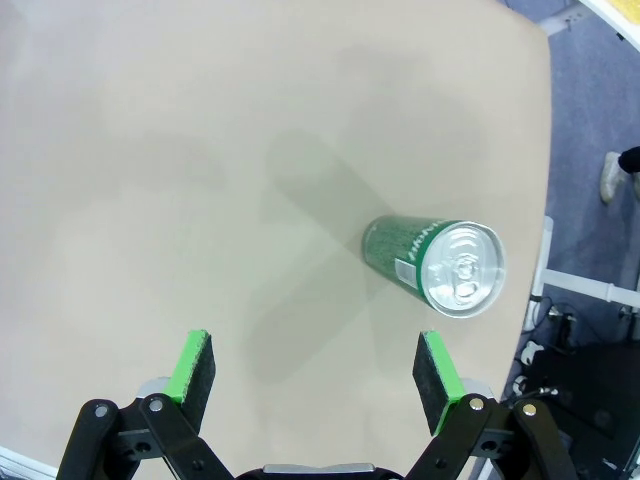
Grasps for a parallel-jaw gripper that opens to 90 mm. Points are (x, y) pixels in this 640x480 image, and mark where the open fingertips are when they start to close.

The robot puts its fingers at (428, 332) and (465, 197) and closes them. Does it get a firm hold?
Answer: Yes

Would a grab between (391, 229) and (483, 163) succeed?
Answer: No

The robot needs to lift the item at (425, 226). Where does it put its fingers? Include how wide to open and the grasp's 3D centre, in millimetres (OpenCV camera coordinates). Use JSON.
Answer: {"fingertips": [[423, 321], [456, 204]], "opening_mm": 72, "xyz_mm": [71, 10, 208]}

